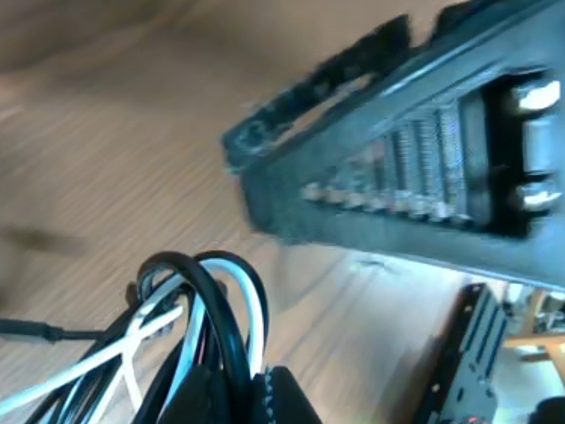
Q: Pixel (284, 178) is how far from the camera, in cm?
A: Roughly 11.4 centimetres from the viewpoint.
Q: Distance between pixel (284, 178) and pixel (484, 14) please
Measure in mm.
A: 53 millimetres
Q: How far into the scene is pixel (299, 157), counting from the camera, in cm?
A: Maybe 11.3 centimetres.
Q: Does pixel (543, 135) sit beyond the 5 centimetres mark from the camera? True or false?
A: True.
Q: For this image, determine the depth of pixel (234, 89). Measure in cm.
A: Depth: 40.3 centimetres.
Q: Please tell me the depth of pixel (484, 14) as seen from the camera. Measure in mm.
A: Maybe 102 millimetres.
